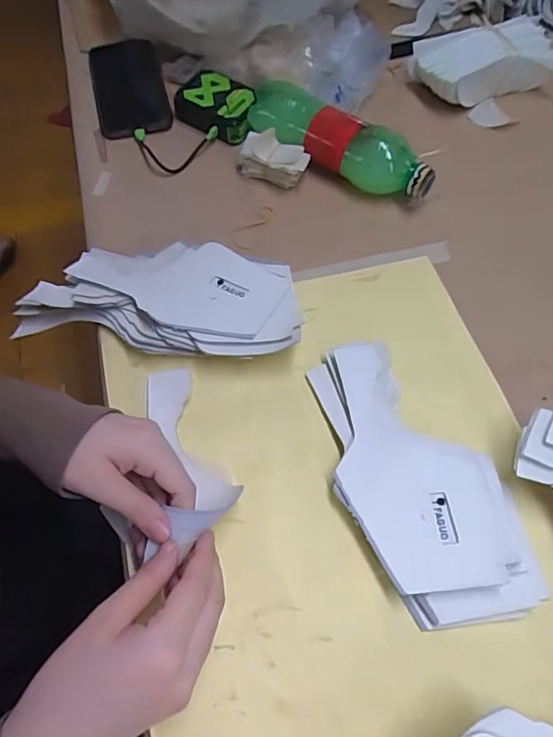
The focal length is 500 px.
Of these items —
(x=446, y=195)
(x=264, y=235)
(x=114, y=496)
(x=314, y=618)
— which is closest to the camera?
(x=114, y=496)

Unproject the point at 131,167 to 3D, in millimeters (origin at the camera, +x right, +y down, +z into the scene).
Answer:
(-154, -212, 530)

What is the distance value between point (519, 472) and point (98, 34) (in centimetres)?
67.6

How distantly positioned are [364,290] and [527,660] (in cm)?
30.8

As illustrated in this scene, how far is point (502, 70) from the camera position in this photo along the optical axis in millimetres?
551

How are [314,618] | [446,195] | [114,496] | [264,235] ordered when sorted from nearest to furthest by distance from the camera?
1. [114,496]
2. [314,618]
3. [264,235]
4. [446,195]

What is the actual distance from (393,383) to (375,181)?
0.224 metres

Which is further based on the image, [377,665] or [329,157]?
[329,157]

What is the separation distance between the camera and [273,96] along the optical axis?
0.510 m

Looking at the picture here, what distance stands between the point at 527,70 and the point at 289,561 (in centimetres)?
57.8

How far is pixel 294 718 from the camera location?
0.308 meters

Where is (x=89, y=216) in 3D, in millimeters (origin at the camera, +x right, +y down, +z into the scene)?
(-192, -155, 511)

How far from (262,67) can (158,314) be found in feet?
1.113

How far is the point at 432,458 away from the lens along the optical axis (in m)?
0.368

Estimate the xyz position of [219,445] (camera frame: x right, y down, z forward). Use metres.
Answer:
(-0.045, 0.060, 0.390)

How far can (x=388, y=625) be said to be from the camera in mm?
332

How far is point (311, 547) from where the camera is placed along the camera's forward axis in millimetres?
355

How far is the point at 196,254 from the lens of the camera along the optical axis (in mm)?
440

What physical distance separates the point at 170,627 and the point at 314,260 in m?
0.339

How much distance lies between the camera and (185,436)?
15.42 inches

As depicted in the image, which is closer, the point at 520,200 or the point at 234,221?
the point at 234,221

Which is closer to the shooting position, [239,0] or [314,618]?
[314,618]

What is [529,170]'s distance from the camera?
555 mm
